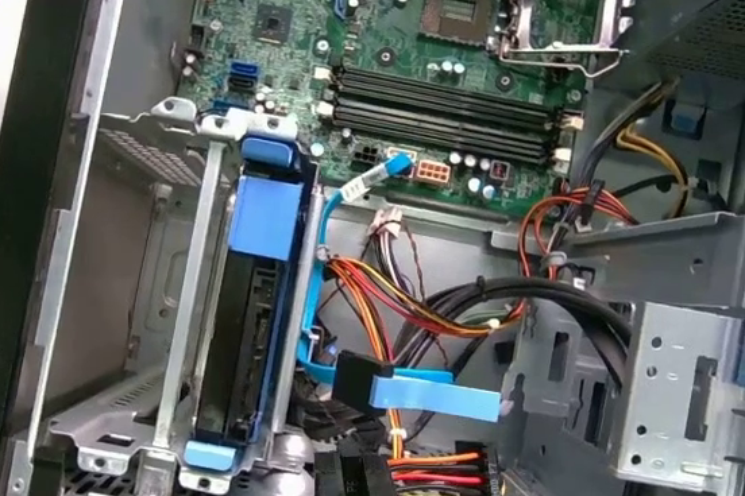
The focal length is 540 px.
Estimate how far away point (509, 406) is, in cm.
31.3
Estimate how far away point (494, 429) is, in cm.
33.3
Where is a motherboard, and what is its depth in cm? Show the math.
Position in the image: (362, 38)
Opposite edges: (190, 43), (584, 81)
Size in the image = sqrt((584 - 190)**2 + (81 - 43)**2) = 396 px
Actual size ~ 24.1 cm
Depth = focal length * actual size / size in the image = 540 * 24.1 / 396 = 32.9 cm
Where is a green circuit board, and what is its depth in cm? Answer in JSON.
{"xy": [266, 15], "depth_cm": 32.4}
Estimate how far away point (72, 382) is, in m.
0.237
